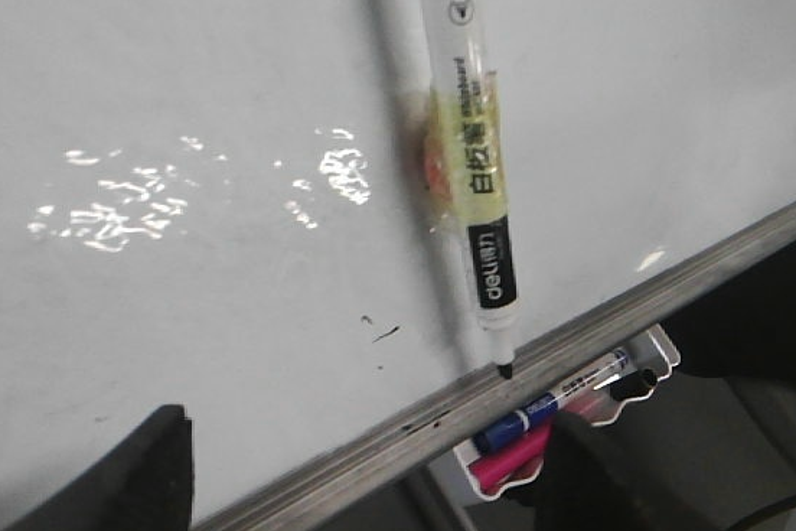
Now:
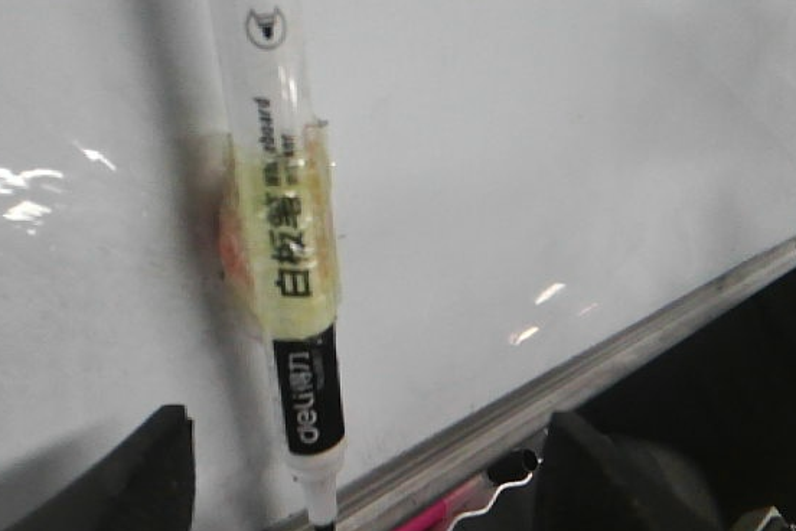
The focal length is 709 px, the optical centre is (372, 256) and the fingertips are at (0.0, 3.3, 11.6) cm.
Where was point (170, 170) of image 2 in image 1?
[390, 119]
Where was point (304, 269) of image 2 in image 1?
[489, 173]
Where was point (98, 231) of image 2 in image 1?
[350, 162]
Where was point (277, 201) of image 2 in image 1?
[470, 127]
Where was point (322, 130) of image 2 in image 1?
[493, 78]
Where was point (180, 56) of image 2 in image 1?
[392, 41]
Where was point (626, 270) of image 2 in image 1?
[726, 185]
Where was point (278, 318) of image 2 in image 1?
[471, 210]
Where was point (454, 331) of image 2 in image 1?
[586, 235]
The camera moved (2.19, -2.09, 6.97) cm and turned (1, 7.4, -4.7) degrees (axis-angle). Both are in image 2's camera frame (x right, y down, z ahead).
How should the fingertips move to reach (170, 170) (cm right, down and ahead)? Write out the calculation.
Match in image 1: (390, 119)
Lens distortion: small
With the camera's turn undone = (390, 119) rotated by (-1, -7.4, 4.7) degrees = (309, 129)
Parallax in x = 309 - 170 = 139 px
Pixels from centre = 309 - 372 = -63 px
Depth = (focal length * move right - pixels from centre * move ahead) / parallax = (709 * 2.19 - (-63) * 6.97) / 139 = (1552.71 - (-439.11)) / 139 = 1991.82 / 139 = 14.3 cm
Right of the camera = (x - centre x) * depth / focal length = (170 - 372) * 14.3 / 709 = -4.1 cm
Down from the camera = (y - centre y) * depth / focal length = (170 - 256) * 14.3 / 709 = -1.7 cm
Offset = (right, down, depth) - fingertips = (-4.1, -1.7, 14.3) - (0.0, 3.3, 11.6) = (-4.1, -5.0, 2.7) cm
Between the fingers? no
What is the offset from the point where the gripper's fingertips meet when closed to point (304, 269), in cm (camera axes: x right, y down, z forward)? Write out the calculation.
Match in image 1: (489, 173)
Lens distortion: small
With the camera's turn undone = (489, 173) rotated by (-1, -7.4, 4.7) degrees = (402, 193)
Parallax in x = 402 - 304 = 98 px
Pixels from centre = 402 - 372 = 30 px
Depth = (focal length * move right - pixels from centre * move ahead) / parallax = (709 * 2.19 - 30 * 6.97) / 98 = (1552.71 - 209.1) / 98 = 1343.61 / 98 = 13.7 cm
Right of the camera = (x - centre x) * depth / focal length = (304 - 372) * 13.7 / 709 = -1.3 cm
Down from the camera = (y - centre y) * depth / focal length = (269 - 256) * 13.7 / 709 = 0.3 cm
Offset = (right, down, depth) - fingertips = (-1.3, 0.3, 13.7) - (0.0, 3.3, 11.6) = (-1.3, -3.0, 2.1) cm
Between the fingers? no
